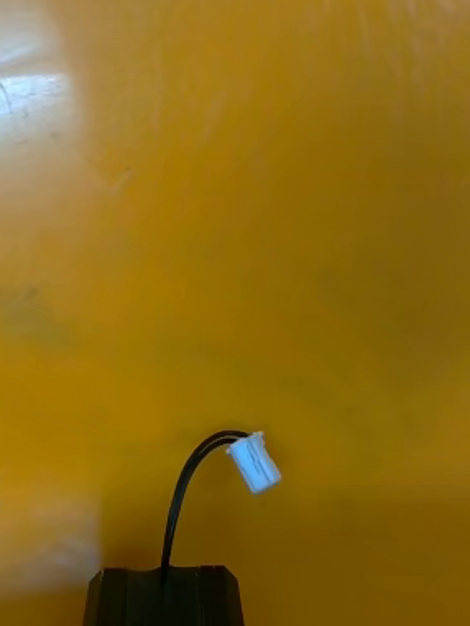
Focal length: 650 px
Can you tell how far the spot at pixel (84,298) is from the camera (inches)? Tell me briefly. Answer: From the viewpoint of this photo, the spot at pixel (84,298) is 3.9 in away.
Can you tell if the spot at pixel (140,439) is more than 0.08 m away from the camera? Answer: yes
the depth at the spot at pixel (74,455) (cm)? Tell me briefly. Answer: From the viewpoint of this photo, the spot at pixel (74,455) is 10.4 cm away.
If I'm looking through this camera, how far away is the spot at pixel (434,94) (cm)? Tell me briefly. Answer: The spot at pixel (434,94) has a depth from the camera of 9.8 cm.
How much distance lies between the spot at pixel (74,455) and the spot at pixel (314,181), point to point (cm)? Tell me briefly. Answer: distance from the spot at pixel (74,455) to the spot at pixel (314,181) is roughly 5.8 cm
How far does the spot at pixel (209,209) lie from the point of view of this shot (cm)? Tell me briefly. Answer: From the lens, the spot at pixel (209,209) is about 9.7 cm away.
